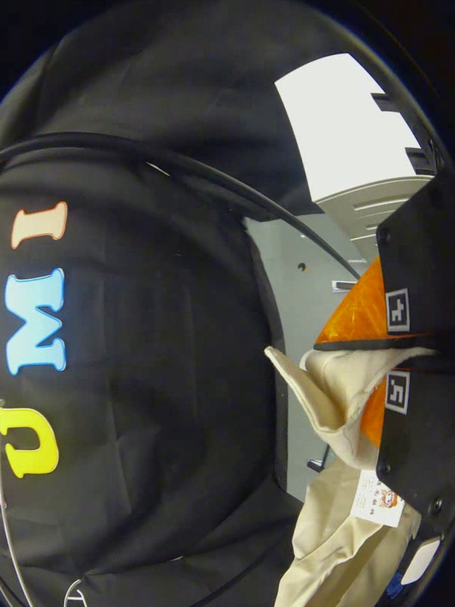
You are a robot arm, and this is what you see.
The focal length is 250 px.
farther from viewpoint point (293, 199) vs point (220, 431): Point (293, 199)
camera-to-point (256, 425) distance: 95.2cm
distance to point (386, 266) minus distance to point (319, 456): -79.3cm
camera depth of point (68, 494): 43.8cm
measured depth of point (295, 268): 102.8cm
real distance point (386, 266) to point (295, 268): 100.7cm
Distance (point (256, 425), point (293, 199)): 101.4cm
